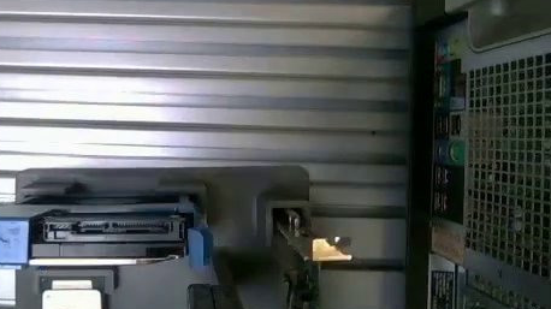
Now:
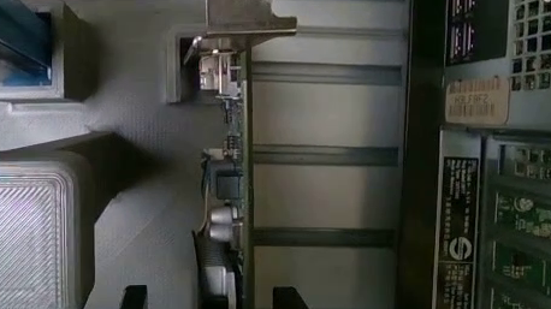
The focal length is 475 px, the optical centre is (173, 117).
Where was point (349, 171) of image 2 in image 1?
[373, 273]
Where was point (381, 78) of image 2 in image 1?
[393, 214]
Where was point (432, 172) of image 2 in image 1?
[424, 280]
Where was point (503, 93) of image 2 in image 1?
[461, 246]
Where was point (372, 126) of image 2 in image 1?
[387, 244]
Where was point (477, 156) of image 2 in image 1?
[452, 271]
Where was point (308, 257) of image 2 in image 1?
out of view
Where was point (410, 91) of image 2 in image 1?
[410, 229]
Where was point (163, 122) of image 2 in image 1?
[253, 244]
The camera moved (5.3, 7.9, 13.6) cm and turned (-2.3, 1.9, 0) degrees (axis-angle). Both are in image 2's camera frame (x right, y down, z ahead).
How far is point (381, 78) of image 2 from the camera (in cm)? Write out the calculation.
Same point in image 1: (393, 214)
Lens distortion: small
With the camera's turn undone = (393, 214) rotated by (2.3, -1.9, 0) degrees = (373, 193)
Disparity in y = 193 − 78 = 115 px
Pixels from centre = 193 − 117 = 76 px
Depth = (focal length × move down − pixels from centre × move ahead) / disparity = (475 × 7.9 − 76 × 13.6) / 115 = (3752.5 − 1033.6) / 115 = 2718.9 / 115 = 23.6 cm
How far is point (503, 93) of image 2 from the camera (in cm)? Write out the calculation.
Same point in image 1: (461, 246)
Lens distortion: small
With the camera's turn undone = (461, 246) rotated by (2.3, -1.9, 0) degrees = (437, 223)
Disparity in y = 223 − 93 = 130 px
Pixels from centre = 223 − 117 = 106 px
Depth = (focal length × move down − pixels from centre × move ahead) / disparity = (475 × 7.9 − 106 × 13.6) / 130 = (3752.5 − 1441.6) / 130 = 2310.9 / 130 = 17.8 cm
